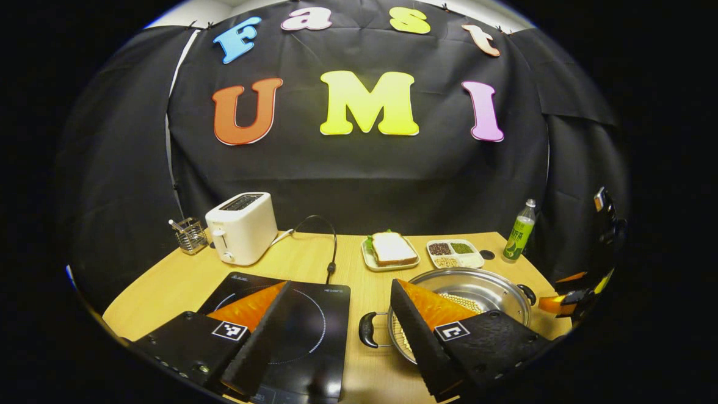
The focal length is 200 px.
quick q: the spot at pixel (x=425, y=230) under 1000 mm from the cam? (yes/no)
yes

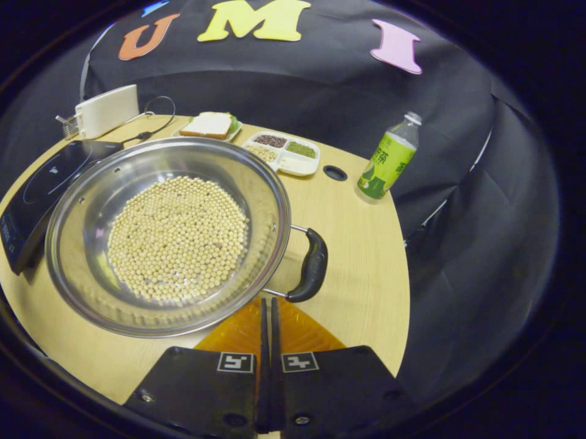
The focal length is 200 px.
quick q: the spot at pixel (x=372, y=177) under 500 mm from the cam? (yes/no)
yes

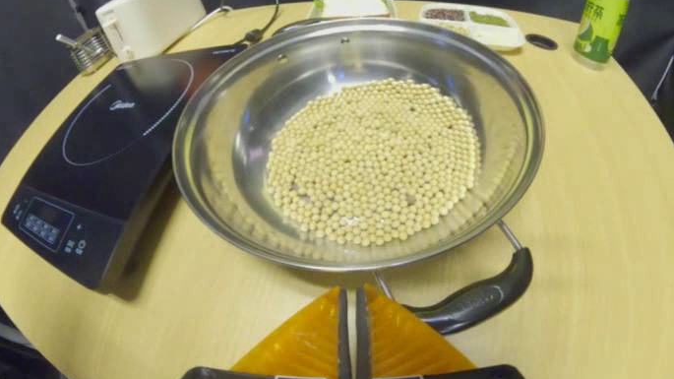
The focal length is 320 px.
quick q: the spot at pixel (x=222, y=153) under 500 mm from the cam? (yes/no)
yes

